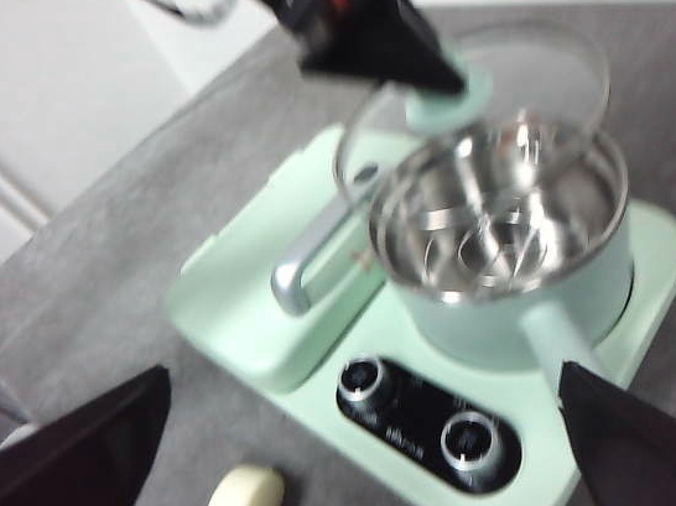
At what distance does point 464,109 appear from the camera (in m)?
0.330

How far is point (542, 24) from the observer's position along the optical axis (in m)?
0.690

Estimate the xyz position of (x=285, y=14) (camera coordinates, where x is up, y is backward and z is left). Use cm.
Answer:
(11.9, -27.9, 2.6)

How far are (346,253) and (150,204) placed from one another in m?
0.457

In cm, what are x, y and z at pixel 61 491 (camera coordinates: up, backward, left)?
(-3.7, -8.8, 4.2)

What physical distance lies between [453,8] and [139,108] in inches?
40.98

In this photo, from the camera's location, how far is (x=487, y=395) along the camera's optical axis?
34.4 centimetres

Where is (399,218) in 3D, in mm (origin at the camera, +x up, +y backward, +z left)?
(22, -355, -39)

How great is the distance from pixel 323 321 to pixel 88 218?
559 millimetres

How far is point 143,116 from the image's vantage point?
62.42 inches

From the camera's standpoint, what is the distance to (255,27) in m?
1.195

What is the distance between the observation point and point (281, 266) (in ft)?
1.307

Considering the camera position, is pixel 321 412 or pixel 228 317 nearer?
pixel 321 412

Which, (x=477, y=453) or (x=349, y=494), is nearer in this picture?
(x=477, y=453)

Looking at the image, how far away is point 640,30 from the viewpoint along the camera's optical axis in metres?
0.601

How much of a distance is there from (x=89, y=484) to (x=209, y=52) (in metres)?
1.436

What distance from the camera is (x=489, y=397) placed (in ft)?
1.124

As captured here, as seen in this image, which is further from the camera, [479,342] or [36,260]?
[36,260]

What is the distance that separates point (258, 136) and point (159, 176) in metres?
0.161

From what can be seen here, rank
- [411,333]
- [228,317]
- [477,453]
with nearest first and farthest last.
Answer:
[477,453]
[411,333]
[228,317]

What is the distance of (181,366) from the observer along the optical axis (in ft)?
1.816

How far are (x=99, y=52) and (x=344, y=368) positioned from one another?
1371mm

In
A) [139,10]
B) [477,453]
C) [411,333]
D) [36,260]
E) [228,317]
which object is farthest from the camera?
[139,10]
